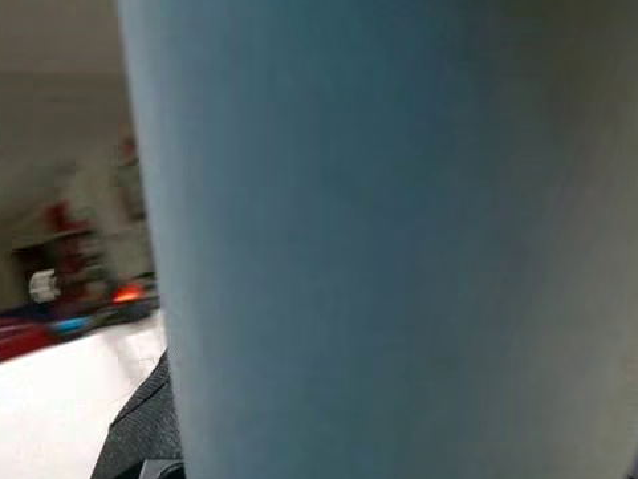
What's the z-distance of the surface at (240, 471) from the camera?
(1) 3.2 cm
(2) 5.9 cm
(2) 5.9 cm
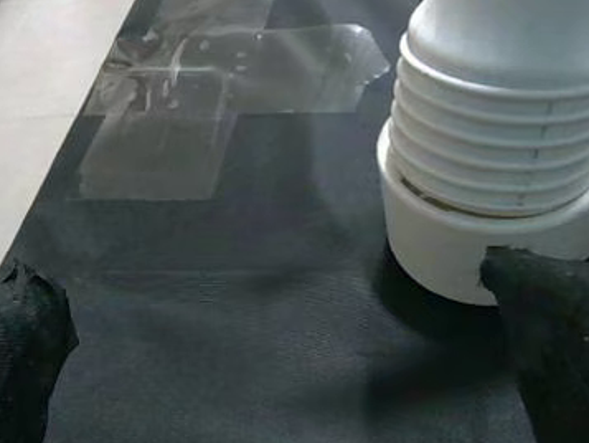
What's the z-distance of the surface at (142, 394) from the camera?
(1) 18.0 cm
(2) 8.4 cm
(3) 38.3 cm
(1) 18.0 cm
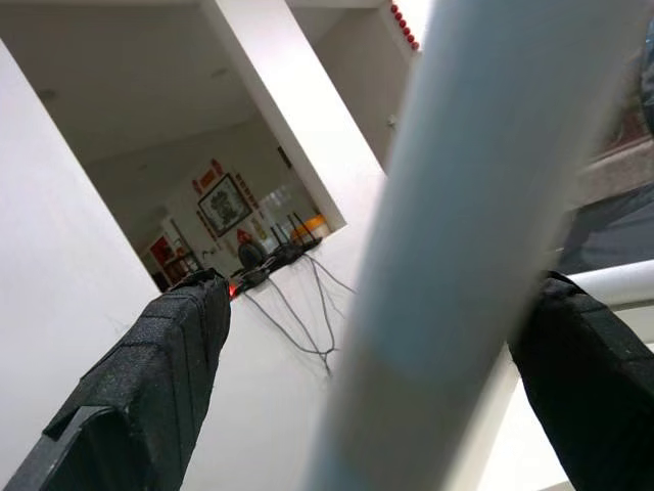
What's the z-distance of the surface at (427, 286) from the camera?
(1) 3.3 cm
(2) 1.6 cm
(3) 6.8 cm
(3) 6.8 cm
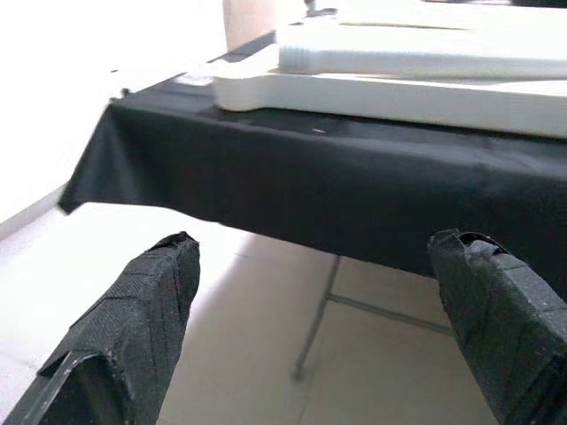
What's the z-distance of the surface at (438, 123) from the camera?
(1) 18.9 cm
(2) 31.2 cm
(2) 31.2 cm
